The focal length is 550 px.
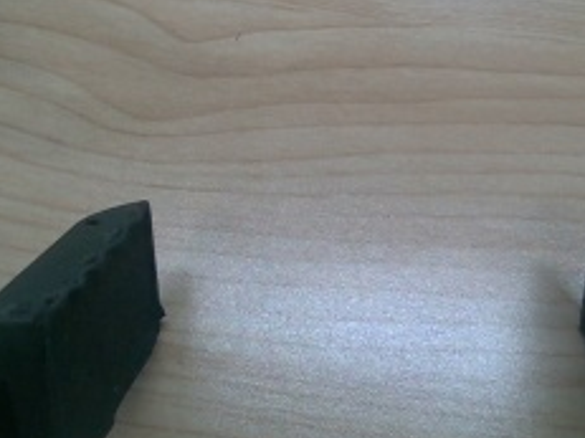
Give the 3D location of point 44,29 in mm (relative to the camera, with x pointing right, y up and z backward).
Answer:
(-63, 48, -142)

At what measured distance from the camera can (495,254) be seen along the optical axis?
10.9 centimetres

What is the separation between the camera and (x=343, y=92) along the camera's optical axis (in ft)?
0.42

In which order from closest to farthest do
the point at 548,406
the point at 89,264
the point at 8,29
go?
the point at 89,264, the point at 548,406, the point at 8,29

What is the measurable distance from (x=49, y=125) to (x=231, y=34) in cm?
4.8

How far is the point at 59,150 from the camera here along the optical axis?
0.410 ft

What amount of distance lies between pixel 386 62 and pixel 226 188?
50mm

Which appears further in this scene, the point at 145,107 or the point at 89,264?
the point at 145,107

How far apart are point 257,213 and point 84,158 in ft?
0.14

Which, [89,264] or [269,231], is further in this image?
[269,231]

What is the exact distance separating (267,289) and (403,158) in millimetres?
41

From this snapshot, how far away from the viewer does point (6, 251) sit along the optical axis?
0.12 metres

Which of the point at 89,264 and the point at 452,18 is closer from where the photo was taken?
the point at 89,264

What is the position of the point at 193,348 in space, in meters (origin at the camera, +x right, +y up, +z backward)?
(-0.018, -0.024, -0.104)

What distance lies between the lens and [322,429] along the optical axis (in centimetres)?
9.6

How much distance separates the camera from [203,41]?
13.7 centimetres

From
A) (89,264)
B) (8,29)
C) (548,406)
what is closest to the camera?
(89,264)

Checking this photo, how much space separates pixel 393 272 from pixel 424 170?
2.5 centimetres

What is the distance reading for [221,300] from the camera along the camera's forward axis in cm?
10.8

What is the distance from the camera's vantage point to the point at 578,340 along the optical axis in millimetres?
100

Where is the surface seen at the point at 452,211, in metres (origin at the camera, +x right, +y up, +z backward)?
(0.033, 0.002, -0.113)

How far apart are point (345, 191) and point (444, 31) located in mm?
52

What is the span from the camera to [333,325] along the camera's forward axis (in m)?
0.10
